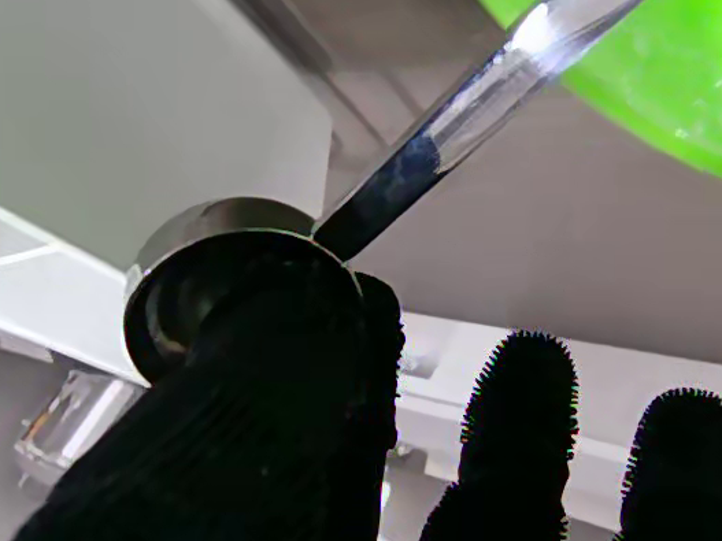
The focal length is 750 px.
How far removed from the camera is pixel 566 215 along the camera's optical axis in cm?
29.8

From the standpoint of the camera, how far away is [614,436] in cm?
39.1

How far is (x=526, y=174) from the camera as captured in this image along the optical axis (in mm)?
280

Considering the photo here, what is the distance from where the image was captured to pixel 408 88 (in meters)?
0.26

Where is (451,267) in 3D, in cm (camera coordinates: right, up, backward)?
(5.1, 0.1, -41.0)

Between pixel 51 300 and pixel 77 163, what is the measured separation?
0.06 m

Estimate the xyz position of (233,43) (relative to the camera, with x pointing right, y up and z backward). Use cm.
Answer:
(-3.4, 6.1, -20.8)

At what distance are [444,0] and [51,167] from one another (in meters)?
0.12

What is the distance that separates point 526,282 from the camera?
1.259 ft

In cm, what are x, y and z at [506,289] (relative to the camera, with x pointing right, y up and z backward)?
(8.0, -1.1, -40.5)

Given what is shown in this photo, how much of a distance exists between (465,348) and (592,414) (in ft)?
0.32

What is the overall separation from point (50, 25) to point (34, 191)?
0.118ft

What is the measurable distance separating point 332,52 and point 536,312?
226 mm

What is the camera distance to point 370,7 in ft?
0.73

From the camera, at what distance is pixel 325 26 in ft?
0.79

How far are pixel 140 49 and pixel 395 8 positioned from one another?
0.08 m

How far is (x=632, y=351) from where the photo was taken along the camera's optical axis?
1.364 ft

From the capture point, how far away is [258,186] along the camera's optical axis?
0.21m
